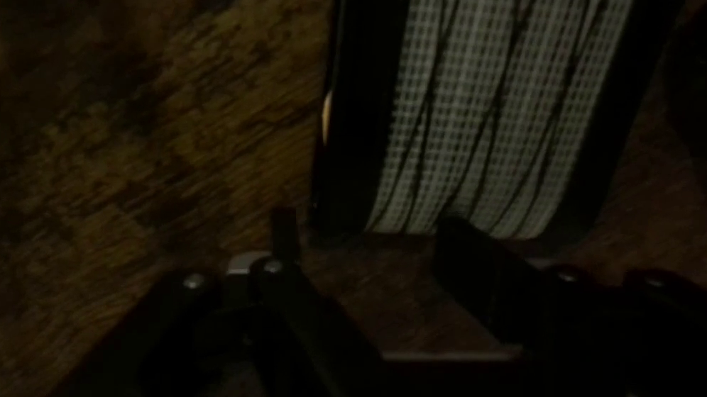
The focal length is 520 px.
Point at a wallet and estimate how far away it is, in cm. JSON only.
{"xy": [486, 98], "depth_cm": 14.8}
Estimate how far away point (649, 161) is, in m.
0.178
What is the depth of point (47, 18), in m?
0.150
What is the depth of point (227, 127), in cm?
16.5
